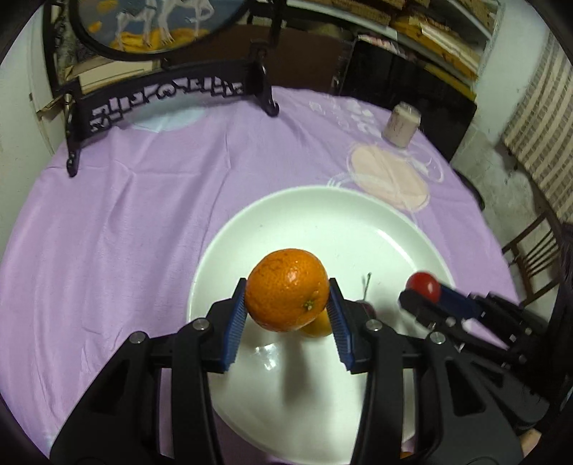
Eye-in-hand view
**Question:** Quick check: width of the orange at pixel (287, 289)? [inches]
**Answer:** ~1.5 in

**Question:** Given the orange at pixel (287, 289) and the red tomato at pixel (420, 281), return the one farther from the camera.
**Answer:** the red tomato

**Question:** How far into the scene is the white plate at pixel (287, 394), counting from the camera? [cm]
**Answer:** ~13.1 cm

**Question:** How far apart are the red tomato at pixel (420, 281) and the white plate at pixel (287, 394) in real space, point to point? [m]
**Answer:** ~0.132 m

